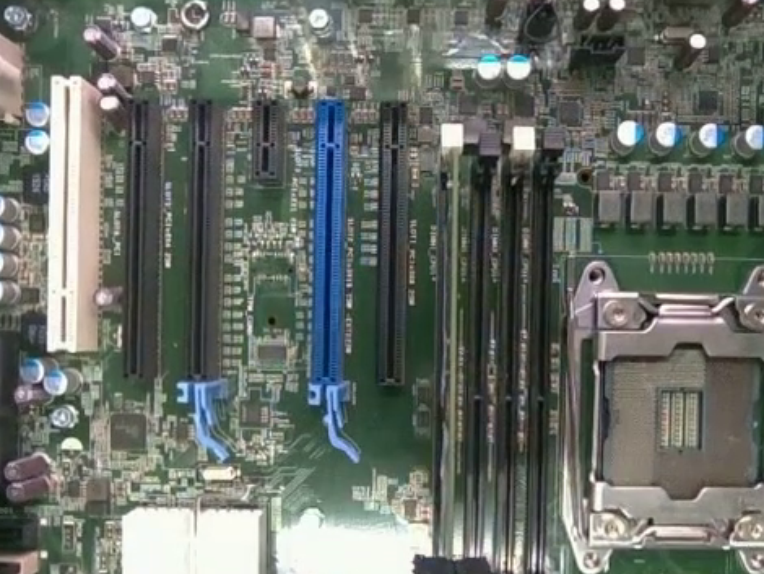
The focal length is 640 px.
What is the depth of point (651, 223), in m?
0.211
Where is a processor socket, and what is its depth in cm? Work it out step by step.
Location: (680, 405)
Edges: (684, 546), (687, 294)
Span in the image = sqrt((687 - 684)^2 + (546 - 294)^2) = 252 px
True span ≈ 8.3 cm
Depth = focal length * true span / span in the image = 640 * 8.3 / 252 = 21.1 cm
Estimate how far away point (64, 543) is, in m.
0.213
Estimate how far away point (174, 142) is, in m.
0.211
